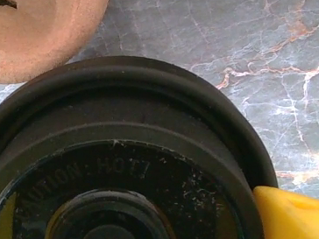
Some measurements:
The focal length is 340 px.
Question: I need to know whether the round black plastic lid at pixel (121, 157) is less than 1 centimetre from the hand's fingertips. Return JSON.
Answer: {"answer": false}

